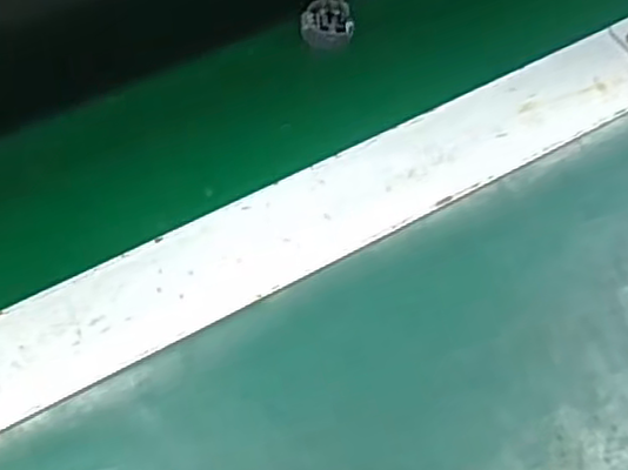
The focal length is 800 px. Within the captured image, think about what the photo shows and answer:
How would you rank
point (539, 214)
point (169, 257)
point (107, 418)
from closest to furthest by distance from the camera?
point (107, 418) → point (169, 257) → point (539, 214)

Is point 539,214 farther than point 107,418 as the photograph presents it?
Yes

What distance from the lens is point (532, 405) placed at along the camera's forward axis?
0.365 m

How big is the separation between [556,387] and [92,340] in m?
0.206

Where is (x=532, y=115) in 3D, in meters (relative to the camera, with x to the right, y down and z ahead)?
(0.113, -0.063, 0.452)

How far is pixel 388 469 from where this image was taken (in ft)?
1.124

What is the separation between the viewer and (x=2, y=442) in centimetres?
31.4

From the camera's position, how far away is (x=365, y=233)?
398mm

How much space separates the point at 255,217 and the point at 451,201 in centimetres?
9.9

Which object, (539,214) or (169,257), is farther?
(539,214)

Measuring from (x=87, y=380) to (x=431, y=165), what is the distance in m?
0.203

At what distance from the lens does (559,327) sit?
389mm

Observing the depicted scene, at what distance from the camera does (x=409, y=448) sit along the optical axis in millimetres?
348

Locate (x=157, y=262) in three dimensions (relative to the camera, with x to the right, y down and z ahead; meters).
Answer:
(-0.073, 0.013, 0.365)

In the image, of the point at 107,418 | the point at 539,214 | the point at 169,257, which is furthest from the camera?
the point at 539,214

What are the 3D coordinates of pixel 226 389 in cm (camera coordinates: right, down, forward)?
(-3.9, 6.7, 34.4)

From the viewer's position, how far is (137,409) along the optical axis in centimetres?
33.2

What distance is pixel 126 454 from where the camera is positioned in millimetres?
322

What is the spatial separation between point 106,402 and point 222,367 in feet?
0.175

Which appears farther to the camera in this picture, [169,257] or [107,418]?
[169,257]

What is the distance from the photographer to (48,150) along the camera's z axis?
0.400m

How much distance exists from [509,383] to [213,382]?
0.130 metres

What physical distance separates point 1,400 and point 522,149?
0.287m
